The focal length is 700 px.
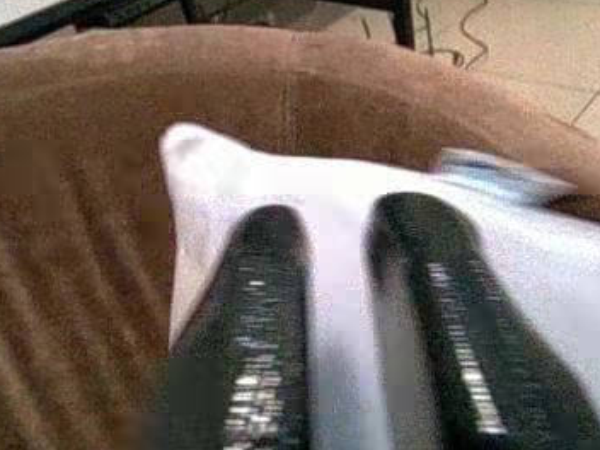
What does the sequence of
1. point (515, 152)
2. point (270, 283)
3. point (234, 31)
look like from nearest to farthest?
point (270, 283) → point (515, 152) → point (234, 31)

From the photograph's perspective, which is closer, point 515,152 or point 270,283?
point 270,283

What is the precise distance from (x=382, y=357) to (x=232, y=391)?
1.25 inches

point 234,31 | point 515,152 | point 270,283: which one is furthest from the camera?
point 234,31

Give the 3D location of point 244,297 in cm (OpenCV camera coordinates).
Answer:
(-0.6, 0.7, 7.4)

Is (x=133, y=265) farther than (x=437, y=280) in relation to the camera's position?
Yes

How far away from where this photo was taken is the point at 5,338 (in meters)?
0.443

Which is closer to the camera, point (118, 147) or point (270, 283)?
point (270, 283)

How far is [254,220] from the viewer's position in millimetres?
91

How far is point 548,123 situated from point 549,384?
40.3cm

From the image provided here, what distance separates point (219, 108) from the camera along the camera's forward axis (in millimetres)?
463

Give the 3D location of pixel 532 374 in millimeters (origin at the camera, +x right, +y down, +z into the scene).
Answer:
(21, 14, 67)

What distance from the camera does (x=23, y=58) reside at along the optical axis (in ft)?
1.578

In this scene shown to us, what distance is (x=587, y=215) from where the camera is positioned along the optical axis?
39.8 cm

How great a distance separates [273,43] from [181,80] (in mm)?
74

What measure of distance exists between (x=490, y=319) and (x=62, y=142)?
1.390 ft

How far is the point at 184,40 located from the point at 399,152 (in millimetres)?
181

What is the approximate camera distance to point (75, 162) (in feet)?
1.482

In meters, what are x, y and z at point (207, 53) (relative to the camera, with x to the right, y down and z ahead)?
(-0.066, -0.121, 0.484)

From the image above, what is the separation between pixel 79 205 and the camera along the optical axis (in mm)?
451

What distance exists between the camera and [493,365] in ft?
0.219

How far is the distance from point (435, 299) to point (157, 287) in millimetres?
404

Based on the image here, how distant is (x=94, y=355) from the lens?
1.506 ft
